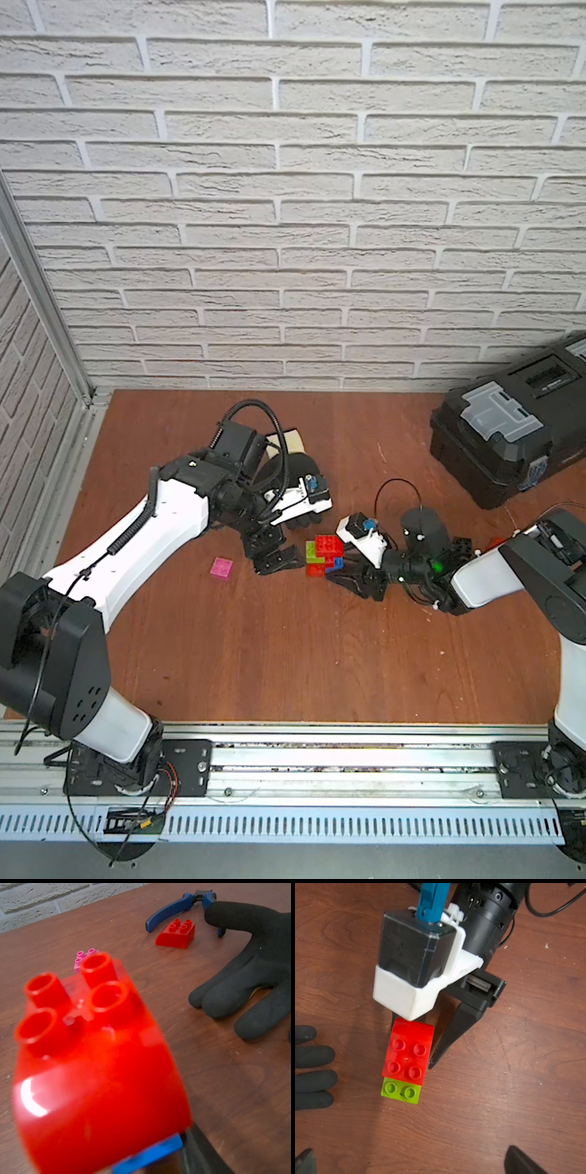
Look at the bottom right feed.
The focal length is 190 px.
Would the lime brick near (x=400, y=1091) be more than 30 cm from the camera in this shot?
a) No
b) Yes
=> a
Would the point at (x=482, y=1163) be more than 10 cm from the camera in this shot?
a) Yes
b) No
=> a
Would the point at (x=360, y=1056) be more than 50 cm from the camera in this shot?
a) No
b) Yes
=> a
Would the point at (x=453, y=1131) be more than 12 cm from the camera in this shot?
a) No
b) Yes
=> b
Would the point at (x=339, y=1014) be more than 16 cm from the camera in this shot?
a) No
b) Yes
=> b
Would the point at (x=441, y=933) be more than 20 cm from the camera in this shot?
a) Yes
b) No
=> b
